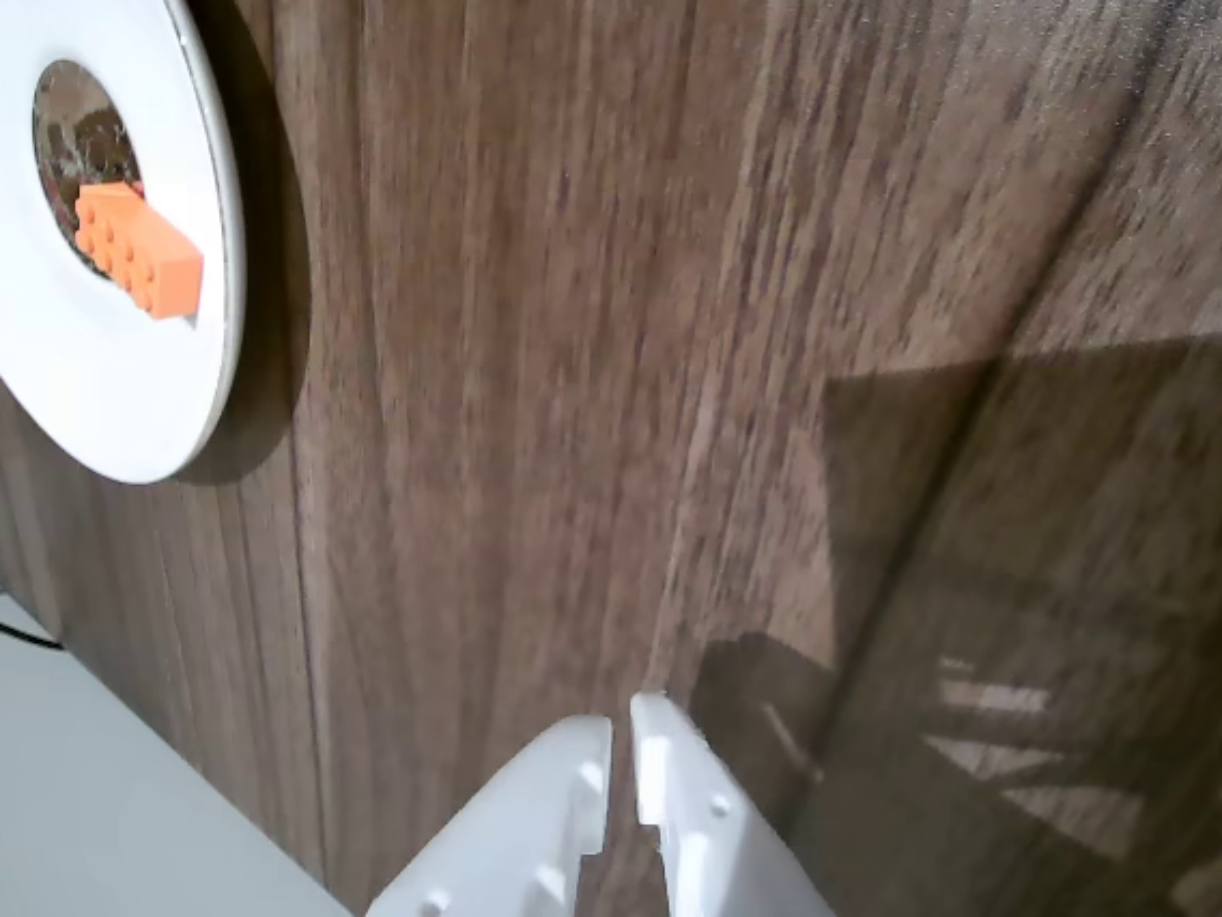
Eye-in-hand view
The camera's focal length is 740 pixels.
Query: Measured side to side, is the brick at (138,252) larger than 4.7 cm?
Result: nope
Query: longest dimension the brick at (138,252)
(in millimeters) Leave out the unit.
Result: 41
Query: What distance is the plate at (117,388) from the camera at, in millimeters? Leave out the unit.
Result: 228
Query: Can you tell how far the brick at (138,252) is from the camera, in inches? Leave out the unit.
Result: 7
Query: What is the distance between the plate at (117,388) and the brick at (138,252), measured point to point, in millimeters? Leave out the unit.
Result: 62
